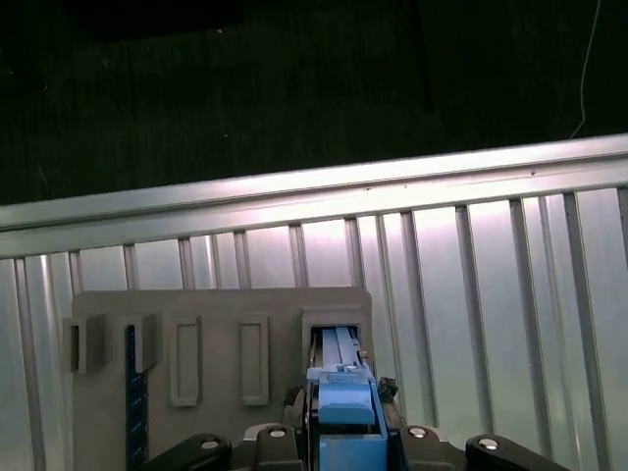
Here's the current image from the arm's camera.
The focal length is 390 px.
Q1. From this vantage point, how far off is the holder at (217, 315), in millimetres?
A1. around 266 millimetres

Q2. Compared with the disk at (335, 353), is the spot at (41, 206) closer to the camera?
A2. nope

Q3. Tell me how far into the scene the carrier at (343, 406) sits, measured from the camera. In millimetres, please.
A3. around 118 millimetres

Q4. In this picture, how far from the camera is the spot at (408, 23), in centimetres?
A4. around 109.6 centimetres

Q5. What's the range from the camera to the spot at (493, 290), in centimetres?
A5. around 27.7 centimetres

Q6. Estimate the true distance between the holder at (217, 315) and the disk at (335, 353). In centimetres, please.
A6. around 11.3 centimetres

